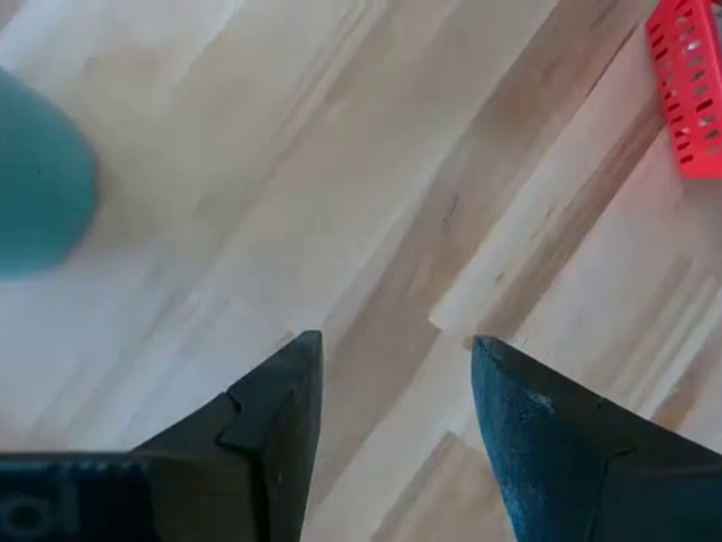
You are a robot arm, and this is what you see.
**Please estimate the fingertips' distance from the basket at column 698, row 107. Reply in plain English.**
The gap from the gripper tips to the basket at column 698, row 107 is around 22.1 centimetres.

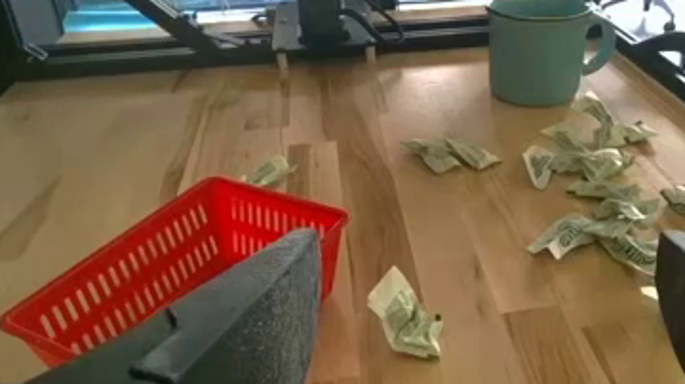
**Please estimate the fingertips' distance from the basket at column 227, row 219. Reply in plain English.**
The gap from the gripper tips to the basket at column 227, row 219 is around 34.6 centimetres.

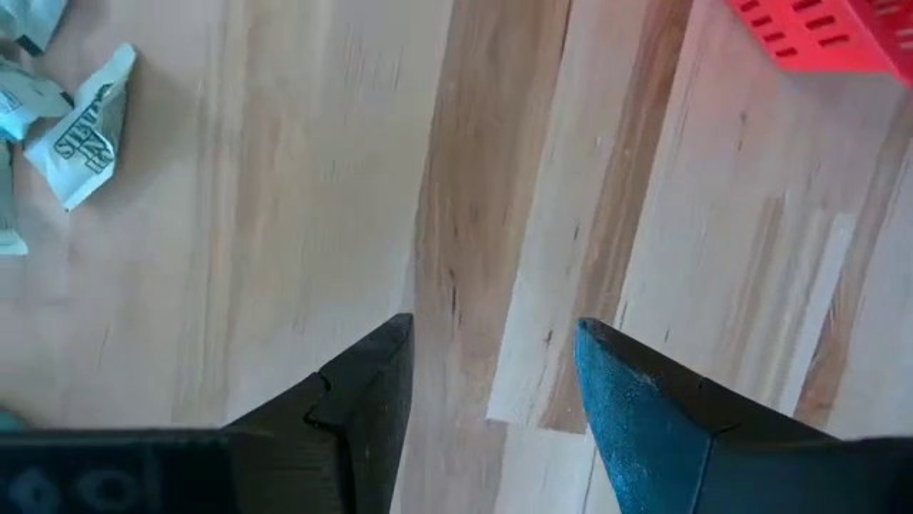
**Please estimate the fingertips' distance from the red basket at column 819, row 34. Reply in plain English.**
The gap from the gripper tips to the red basket at column 819, row 34 is around 13.8 centimetres.

